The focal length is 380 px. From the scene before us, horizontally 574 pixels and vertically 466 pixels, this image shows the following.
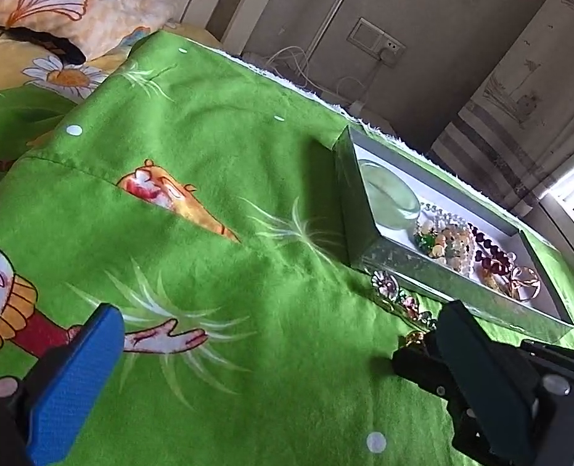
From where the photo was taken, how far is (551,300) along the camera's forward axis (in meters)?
0.357

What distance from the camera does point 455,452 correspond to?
0.577 feet

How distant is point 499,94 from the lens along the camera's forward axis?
831 mm

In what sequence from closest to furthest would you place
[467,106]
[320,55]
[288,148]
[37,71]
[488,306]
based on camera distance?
[488,306], [288,148], [37,71], [467,106], [320,55]

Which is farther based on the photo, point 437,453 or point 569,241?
point 569,241

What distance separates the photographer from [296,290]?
20.9 centimetres

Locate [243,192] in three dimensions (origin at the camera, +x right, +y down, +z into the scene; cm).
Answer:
(-2.9, -2.6, 24.8)

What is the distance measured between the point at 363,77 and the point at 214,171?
0.982 m

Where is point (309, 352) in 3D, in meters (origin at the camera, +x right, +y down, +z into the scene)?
(0.011, 0.060, 0.183)

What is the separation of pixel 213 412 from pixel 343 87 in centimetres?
111.3

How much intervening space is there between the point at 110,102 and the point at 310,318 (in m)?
0.195

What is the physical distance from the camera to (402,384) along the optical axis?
19.8 centimetres

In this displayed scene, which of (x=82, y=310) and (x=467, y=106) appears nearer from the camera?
(x=82, y=310)

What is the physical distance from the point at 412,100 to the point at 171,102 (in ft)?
3.394

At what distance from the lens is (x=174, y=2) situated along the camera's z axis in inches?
32.89

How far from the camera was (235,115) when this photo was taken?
0.321 metres

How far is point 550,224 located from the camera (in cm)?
69.9

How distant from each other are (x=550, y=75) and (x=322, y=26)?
635mm

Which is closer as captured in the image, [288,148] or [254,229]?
[254,229]

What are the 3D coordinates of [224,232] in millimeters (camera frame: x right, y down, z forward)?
(-35, 0, 212)

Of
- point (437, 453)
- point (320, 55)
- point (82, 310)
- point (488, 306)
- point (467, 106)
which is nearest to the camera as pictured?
point (82, 310)

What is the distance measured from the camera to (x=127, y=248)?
0.552 feet

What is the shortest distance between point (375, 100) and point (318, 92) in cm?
24.0
